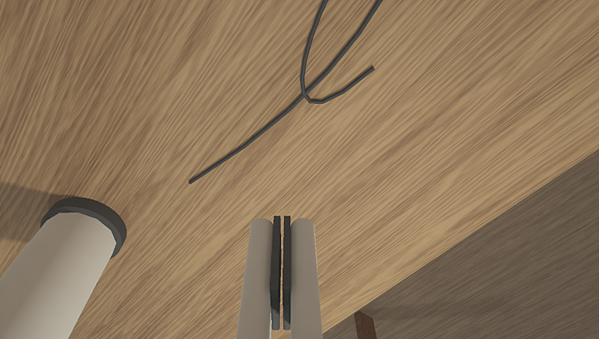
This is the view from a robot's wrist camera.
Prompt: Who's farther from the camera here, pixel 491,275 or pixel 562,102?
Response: pixel 491,275

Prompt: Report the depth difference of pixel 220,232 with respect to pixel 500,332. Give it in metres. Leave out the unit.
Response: -1.617

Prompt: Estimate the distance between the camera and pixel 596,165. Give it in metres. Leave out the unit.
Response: 1.449

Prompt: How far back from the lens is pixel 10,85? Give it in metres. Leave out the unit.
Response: 0.350

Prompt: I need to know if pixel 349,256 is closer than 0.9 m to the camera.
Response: Yes.

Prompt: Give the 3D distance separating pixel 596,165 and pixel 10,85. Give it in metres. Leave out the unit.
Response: 1.802

